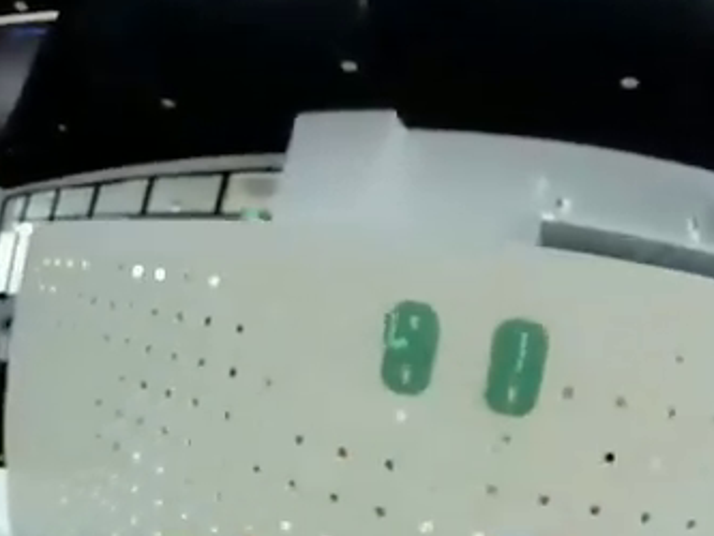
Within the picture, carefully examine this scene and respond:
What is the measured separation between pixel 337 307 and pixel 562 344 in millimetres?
113

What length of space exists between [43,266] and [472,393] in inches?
15.69

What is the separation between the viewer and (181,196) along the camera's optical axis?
4.216 meters

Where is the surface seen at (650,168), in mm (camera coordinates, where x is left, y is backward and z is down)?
(-1766, -2315, -680)

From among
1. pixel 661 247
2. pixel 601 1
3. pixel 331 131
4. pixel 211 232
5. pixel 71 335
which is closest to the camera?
pixel 211 232

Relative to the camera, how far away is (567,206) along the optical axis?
78.75 inches

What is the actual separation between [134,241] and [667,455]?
358 millimetres

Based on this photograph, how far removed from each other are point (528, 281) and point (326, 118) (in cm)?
307.8

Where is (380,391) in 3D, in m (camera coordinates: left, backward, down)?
(-0.012, -0.216, 0.060)

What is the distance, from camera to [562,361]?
0.612 ft

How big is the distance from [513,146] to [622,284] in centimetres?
277.2

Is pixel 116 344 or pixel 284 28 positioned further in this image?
pixel 284 28

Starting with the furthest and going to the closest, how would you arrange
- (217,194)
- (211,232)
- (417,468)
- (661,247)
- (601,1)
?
1. (217,194)
2. (661,247)
3. (601,1)
4. (211,232)
5. (417,468)

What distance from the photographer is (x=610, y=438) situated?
170 millimetres

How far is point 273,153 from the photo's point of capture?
362.0cm

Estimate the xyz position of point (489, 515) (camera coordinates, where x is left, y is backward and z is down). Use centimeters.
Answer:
(-6.2, -18.2, 11.4)

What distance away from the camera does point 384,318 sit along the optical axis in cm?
22.3

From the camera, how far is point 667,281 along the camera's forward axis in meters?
0.174

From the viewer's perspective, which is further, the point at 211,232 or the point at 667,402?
the point at 211,232

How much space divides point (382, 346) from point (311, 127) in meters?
3.073

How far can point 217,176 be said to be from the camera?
13.372 ft

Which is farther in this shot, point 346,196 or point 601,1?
point 346,196

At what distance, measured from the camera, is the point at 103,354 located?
302 mm
